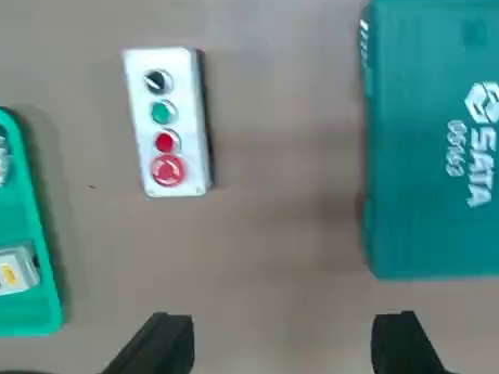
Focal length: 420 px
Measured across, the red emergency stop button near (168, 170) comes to 3.8 cm.
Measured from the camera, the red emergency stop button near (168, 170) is 48.6 cm away.
